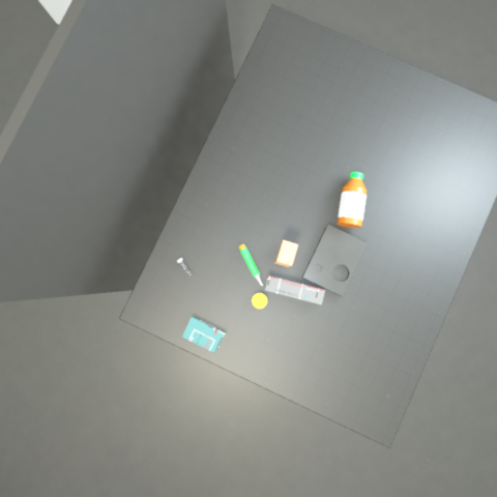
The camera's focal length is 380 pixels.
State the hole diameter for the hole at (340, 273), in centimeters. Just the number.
4.2
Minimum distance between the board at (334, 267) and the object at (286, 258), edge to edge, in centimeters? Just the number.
4.2
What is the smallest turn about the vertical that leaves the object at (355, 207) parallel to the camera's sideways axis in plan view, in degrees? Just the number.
80
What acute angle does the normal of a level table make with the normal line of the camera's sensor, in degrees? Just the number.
5
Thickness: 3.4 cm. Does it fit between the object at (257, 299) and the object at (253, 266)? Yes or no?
no
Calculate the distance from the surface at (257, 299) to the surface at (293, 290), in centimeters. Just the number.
9.1
